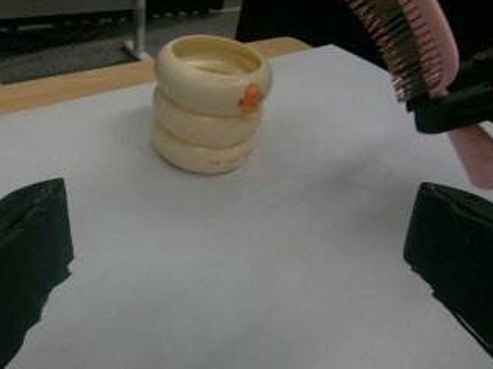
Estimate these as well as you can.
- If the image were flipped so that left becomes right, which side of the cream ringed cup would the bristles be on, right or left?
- left
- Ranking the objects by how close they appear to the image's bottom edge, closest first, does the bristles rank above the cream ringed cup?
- no
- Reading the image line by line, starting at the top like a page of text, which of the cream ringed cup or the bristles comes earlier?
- the bristles
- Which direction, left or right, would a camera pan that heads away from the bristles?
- left
